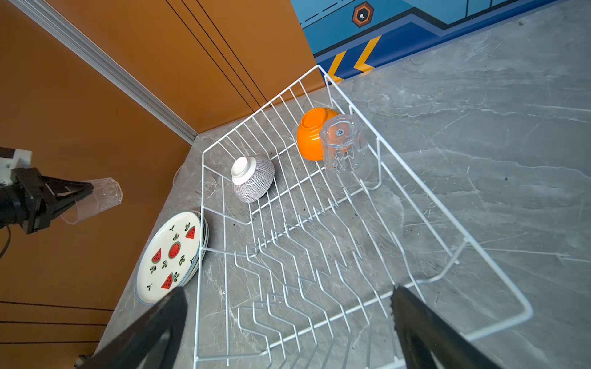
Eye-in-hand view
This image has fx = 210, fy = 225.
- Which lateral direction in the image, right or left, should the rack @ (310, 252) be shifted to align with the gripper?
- Left.
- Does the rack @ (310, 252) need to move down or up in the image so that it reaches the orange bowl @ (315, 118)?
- Up.
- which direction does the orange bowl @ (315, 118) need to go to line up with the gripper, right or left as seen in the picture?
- Left.
